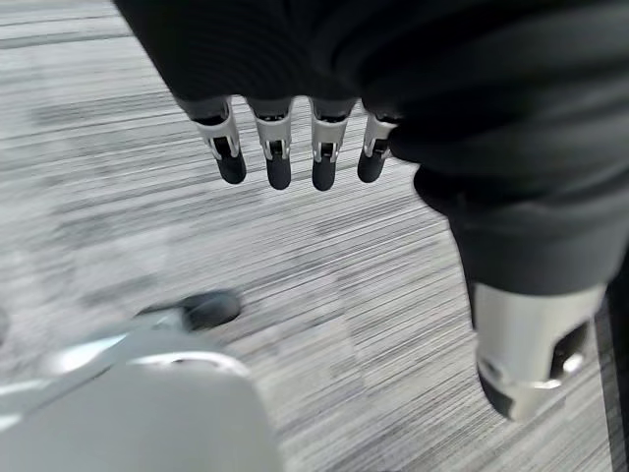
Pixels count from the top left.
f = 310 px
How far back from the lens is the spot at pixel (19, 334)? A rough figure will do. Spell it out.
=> Fifty centimetres.
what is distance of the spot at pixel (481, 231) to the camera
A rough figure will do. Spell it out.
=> Seven centimetres.
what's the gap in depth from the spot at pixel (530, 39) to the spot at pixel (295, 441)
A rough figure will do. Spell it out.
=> Sixty centimetres.
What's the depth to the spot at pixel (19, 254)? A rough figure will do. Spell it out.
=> Fifty centimetres.
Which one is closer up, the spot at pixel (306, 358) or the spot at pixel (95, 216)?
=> The spot at pixel (95, 216).
